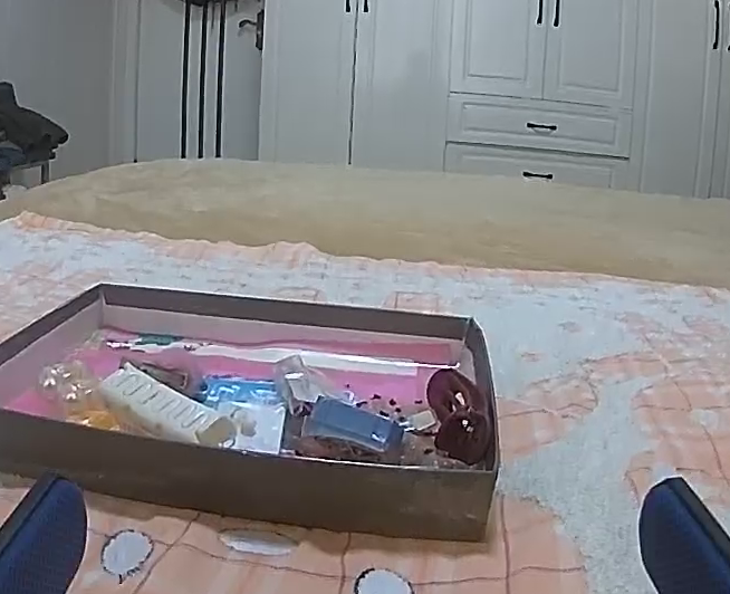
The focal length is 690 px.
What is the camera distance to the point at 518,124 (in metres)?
2.743

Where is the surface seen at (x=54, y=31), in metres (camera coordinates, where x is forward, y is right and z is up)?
(2.780, -1.442, 1.229)

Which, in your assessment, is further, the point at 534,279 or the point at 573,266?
the point at 573,266

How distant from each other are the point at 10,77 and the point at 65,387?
2.705 meters

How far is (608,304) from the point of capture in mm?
686

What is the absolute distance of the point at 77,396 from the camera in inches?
14.25

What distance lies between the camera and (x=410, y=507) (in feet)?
0.995

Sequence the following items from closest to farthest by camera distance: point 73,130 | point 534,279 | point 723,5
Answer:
point 534,279 < point 723,5 < point 73,130

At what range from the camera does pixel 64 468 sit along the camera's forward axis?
0.315 meters

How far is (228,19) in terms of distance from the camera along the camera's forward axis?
3.239 meters

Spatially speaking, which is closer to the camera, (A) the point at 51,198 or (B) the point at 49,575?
(B) the point at 49,575

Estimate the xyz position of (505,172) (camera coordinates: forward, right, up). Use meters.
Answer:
(2.803, 0.587, 0.521)

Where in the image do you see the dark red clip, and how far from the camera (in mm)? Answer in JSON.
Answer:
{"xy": [458, 425], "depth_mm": 348}

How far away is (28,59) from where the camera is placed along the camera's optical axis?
2610 mm

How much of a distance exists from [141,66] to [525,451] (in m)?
3.518

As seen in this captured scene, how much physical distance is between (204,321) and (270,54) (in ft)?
8.219

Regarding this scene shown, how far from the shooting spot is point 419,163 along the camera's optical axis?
2.836 meters

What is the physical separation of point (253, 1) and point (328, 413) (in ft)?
10.780
